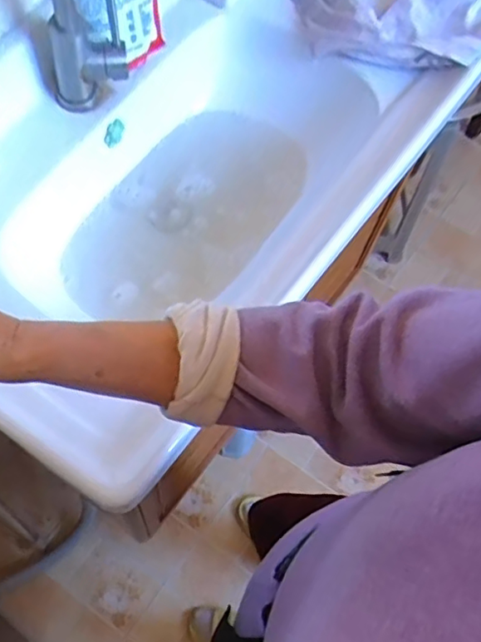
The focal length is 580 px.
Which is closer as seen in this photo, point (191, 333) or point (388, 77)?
point (191, 333)

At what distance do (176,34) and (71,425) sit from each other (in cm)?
65.7

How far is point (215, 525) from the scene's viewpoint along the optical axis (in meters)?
1.378

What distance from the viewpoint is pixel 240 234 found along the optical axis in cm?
88.8

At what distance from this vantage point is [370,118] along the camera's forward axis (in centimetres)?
89.2

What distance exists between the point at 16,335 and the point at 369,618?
0.254 meters

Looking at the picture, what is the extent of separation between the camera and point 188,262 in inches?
33.25

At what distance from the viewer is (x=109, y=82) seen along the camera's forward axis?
0.830 m

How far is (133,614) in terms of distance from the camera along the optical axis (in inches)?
48.05

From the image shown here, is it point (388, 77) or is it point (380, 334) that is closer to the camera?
point (380, 334)

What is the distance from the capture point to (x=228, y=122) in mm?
937

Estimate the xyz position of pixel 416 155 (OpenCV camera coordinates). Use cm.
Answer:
(21.6, -19.0, 83.1)

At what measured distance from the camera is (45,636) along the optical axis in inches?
45.13

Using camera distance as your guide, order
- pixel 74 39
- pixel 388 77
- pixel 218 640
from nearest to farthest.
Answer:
pixel 218 640 < pixel 74 39 < pixel 388 77

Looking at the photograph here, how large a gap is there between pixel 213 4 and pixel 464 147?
130.6 centimetres

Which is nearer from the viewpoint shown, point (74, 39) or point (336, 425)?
point (336, 425)

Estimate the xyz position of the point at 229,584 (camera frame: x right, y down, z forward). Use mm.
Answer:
(-23, 623, 1271)

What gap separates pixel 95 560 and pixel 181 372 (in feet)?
3.571

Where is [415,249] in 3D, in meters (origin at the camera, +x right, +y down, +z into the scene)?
(0.482, -0.168, 1.789)

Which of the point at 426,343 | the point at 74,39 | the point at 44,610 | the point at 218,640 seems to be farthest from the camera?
the point at 44,610

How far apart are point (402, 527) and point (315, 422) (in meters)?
0.107

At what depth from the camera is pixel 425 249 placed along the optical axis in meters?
1.789

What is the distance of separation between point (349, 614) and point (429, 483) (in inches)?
3.03
